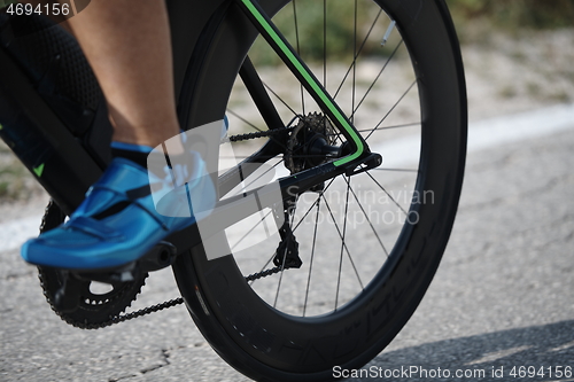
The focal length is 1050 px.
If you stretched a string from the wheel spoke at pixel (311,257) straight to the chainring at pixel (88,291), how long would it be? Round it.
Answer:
The straight-line distance between the wheel spoke at pixel (311,257) and the chainring at pixel (88,291) is 2 feet.
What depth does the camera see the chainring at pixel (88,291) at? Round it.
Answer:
The range from the camera to the chainring at pixel (88,291) is 5 feet.
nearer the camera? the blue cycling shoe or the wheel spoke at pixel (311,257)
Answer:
Looking at the blue cycling shoe and the wheel spoke at pixel (311,257), what sits nearer the lens is the blue cycling shoe.
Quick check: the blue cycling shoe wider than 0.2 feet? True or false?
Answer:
True.
